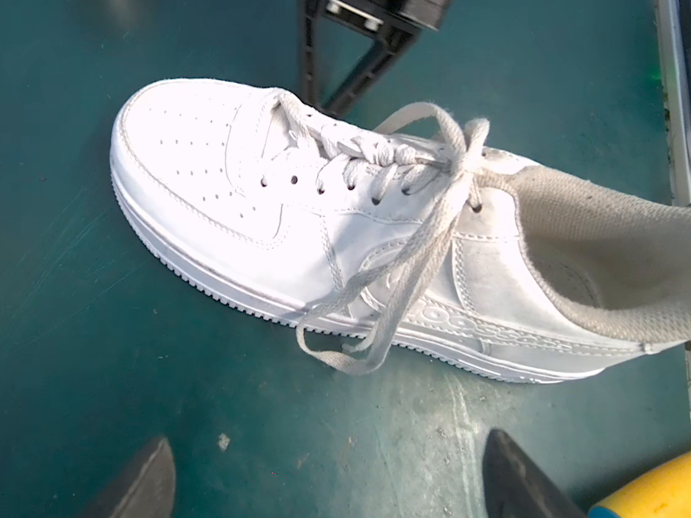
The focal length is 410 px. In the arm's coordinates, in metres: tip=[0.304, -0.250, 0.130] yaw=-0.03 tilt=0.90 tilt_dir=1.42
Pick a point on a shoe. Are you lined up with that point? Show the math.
Shoe: pixel (437, 247)
Going straight down, the gripper lands at: (286, 432)
Offset right in the picture ≈ 0.047 m
Offset up in the picture ≈ 0.059 m
Picture right, in the arm's axes = (cos(yaw), sin(yaw)) = (cos(-0.03), sin(-0.03)) = (1.000, -0.030)
Picture up, in the arm's axes = (-sin(yaw), cos(yaw)) = (0.030, 1.000)
Move = offset right × picture right + offset up × picture up = 0.047 × (1.000, -0.030) + 0.059 × (0.030, 1.000) = (0.049, 0.058) m
New position = tip + move = (0.304, -0.250) + (0.049, 0.058) = (0.353, -0.192) m
Length of the move = √(0.049² + 0.058²) = 0.076 m
Lined up (within 0.02 m)? 0.076 ≥ 0.02, so no
